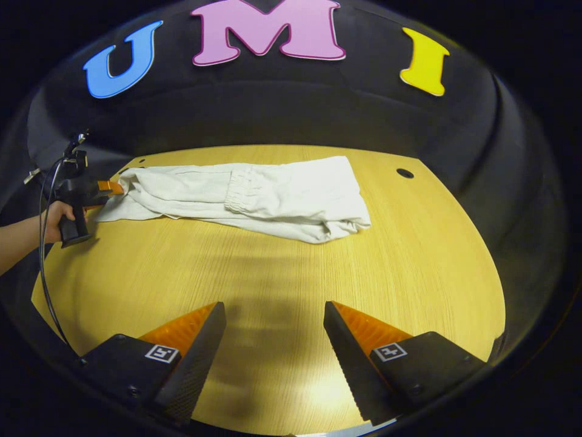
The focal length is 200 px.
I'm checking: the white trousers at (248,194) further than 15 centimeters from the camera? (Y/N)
Y.
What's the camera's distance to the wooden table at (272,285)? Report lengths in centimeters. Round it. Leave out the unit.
25
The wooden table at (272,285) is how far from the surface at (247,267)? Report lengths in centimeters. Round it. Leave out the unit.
5
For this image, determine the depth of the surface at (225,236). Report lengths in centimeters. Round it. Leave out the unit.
32
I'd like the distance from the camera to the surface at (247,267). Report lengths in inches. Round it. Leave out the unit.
11
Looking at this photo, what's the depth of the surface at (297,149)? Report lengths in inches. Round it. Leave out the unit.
22
